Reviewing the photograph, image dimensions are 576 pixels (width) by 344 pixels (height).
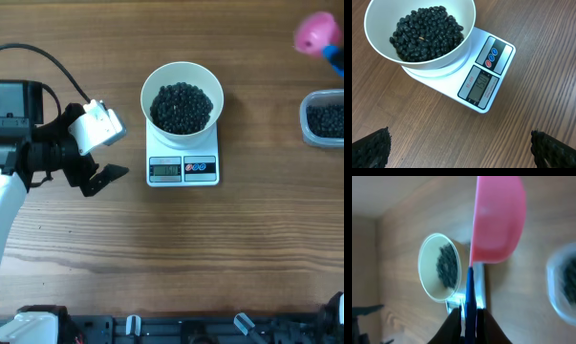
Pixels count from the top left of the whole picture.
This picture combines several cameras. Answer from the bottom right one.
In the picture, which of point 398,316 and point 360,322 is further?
point 360,322

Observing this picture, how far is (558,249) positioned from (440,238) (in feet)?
0.871

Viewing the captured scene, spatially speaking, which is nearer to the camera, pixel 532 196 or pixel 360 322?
pixel 532 196

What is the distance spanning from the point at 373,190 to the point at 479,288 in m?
0.591

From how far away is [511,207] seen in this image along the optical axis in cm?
10.1

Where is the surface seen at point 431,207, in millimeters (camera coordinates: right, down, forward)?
(-120, -192, 562)

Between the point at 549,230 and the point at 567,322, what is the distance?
17.8 centimetres

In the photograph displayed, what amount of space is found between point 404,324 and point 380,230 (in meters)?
0.565

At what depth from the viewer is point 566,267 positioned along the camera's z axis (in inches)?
9.53

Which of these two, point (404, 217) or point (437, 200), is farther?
point (404, 217)

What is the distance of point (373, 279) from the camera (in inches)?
38.33

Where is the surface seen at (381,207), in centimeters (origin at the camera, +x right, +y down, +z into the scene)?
(-42.3, -27.3, 79.4)

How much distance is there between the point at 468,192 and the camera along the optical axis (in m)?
0.433

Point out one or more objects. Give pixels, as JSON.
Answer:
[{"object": "tub", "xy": [557, 298]}]

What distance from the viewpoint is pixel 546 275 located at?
0.298 m

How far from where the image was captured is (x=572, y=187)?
261 millimetres

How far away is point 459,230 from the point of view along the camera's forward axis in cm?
46.4

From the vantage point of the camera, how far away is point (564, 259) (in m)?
0.249
